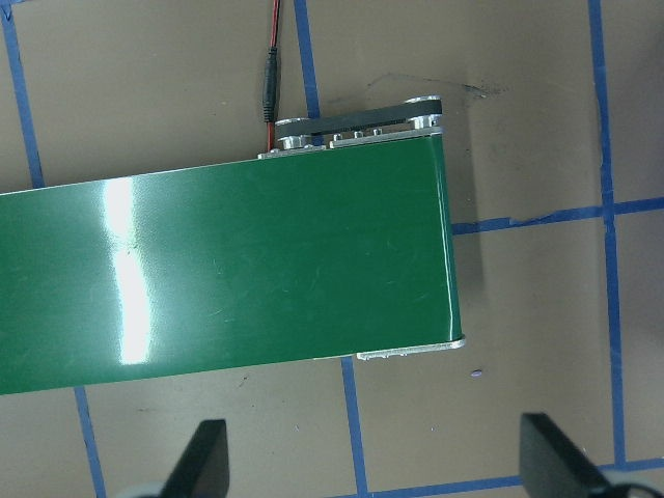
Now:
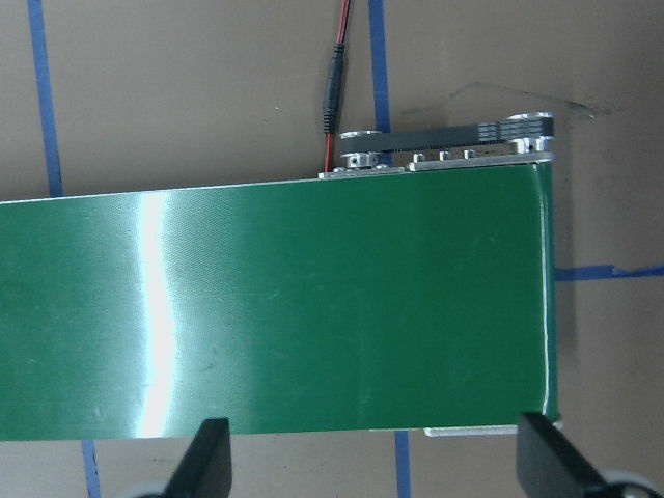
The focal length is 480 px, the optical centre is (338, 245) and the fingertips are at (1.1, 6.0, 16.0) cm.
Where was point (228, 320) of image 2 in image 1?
[190, 278]
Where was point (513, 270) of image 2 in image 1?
[417, 222]
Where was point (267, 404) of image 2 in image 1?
[224, 343]
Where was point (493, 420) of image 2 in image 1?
[410, 342]
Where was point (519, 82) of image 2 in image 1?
[423, 71]
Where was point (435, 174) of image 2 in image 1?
[350, 150]
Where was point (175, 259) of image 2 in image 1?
[141, 232]
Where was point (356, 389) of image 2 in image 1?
[296, 327]
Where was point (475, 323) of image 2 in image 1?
[391, 266]
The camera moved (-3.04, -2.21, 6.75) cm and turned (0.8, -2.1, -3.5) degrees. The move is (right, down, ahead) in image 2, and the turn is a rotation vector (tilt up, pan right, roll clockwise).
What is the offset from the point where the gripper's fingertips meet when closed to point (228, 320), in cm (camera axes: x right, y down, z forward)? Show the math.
Same point in image 1: (190, 278)
Lens distortion: small
Without the rotation = (190, 278) rotated by (-0.8, 2.1, 3.5) degrees = (207, 276)
Shift in y = 276 - 320 = -44 px
Pixels from centre = 276 - 245 = 31 px
Depth = (focal length × move down - pixels from centre × move ahead) / shift = (480 × (-2.21) - 31 × 6.75) / (-44) = (-1060.8 - 209.25) / (-44) = -1270.05 / (-44) = 28.9 cm
Right of the camera = (x - centre x) × depth / focal length = (228 - 338) × 28.9 / 480 = -6.6 cm
Down from the camera = (y - centre y) × depth / focal length = (320 - 245) × 28.9 / 480 = 4.5 cm
From the fingertips = (right, down, depth) - fingertips = (-6.6, 4.5, 28.9) - (1.1, 6.0, 16.0) = (-7.7, -1.5, 12.9) cm
Between the fingers? no
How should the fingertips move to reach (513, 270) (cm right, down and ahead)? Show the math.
Same point in image 1: (417, 222)
Lens distortion: small
Without the rotation = (417, 222) rotated by (-0.8, 2.1, 3.5) degrees = (436, 234)
Shift in x = 436 - 513 = -77 px
Pixels from centre = 436 - 338 = 98 px
Depth = (focal length × move right - pixels from centre × move ahead) / shift = (480 × (-3.04) - 98 × 6.75) / (-77) = (-1459.2 - 661.5) / (-77) = -2120.7 / (-77) = 27.5 cm
Right of the camera = (x - centre x) × depth / focal length = (513 - 338) × 27.5 / 480 = 10.0 cm
Down from the camera = (y - centre y) × depth / focal length = (270 - 245) × 27.5 / 480 = 1.4 cm
From the fingertips = (right, down, depth) - fingertips = (10.0, 1.4, 27.5) - (1.1, 6.0, 16.0) = (8.9, -4.6, 11.5) cm
Between the fingers? no
